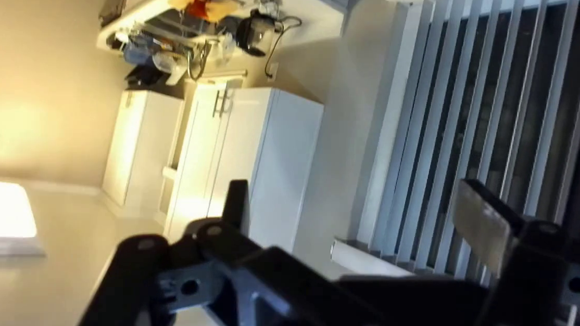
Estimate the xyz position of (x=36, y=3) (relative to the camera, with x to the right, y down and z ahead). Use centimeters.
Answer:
(-227.9, -144.0, 338.7)

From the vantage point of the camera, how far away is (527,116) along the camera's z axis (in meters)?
1.317

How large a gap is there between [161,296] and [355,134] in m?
1.748

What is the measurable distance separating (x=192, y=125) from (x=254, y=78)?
0.528 metres

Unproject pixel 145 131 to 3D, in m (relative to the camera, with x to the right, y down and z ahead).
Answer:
(-1.292, -0.279, 3.380)

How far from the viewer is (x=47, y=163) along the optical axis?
3568 millimetres

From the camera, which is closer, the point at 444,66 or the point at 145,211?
the point at 444,66

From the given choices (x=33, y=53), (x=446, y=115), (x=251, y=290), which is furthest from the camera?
(x=33, y=53)

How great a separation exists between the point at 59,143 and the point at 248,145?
265.2 cm

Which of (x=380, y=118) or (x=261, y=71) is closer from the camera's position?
(x=380, y=118)

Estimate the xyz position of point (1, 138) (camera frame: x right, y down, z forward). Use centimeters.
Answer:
(-255.5, -21.7, 334.4)

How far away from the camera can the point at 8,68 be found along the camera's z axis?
130.53 inches

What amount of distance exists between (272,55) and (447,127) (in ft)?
4.399

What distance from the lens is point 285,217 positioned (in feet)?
6.274

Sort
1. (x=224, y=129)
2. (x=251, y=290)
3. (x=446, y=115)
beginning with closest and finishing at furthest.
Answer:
1. (x=251, y=290)
2. (x=446, y=115)
3. (x=224, y=129)

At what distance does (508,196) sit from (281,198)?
977 millimetres

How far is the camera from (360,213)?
5.723 ft

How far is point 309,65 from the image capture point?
2.175 metres

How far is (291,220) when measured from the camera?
193.5 cm

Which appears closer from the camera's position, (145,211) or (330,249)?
(330,249)

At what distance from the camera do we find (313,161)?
1.976 meters

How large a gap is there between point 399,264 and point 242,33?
168.1 centimetres

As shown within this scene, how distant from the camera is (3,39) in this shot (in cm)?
327.5
